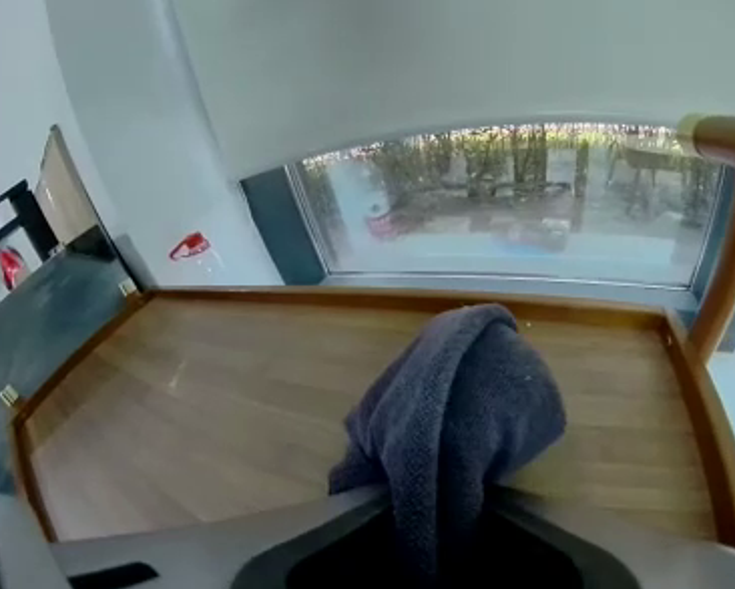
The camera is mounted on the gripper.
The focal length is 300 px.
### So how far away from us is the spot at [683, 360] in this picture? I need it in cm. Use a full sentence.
Seen from the camera, the spot at [683, 360] lies at a depth of 10.5 cm.

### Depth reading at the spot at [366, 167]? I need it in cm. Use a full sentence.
From the viewpoint of this photo, the spot at [366, 167] is 69.9 cm away.

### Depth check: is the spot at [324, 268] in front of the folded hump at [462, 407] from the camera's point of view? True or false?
False.

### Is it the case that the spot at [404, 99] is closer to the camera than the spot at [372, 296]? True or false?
False.

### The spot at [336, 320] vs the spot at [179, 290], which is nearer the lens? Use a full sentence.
From the camera's viewpoint, the closer of the spot at [336, 320] and the spot at [179, 290] is the spot at [336, 320].

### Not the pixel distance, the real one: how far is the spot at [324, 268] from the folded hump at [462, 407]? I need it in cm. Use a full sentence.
The distance separating the spot at [324, 268] and the folded hump at [462, 407] is roughly 77.5 cm.

